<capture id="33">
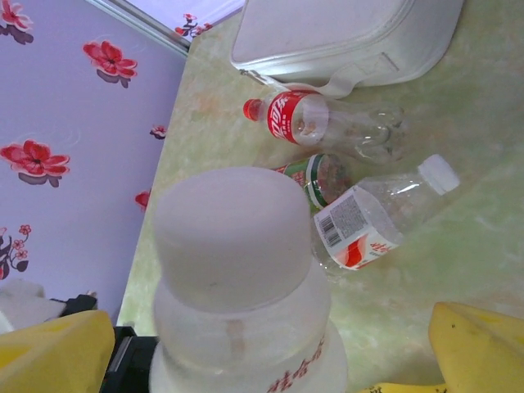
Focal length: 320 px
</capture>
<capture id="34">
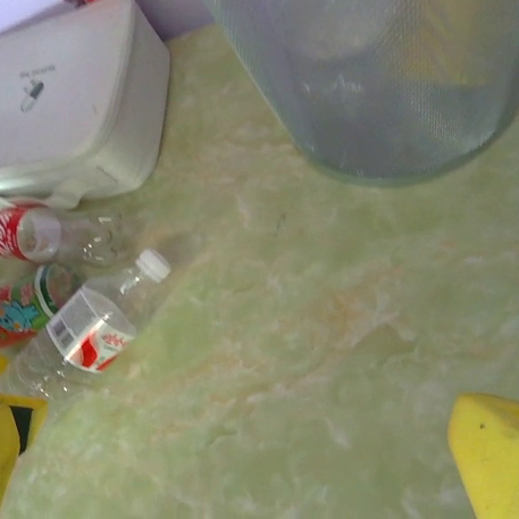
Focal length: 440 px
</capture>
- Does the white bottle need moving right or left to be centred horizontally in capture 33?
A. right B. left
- B. left
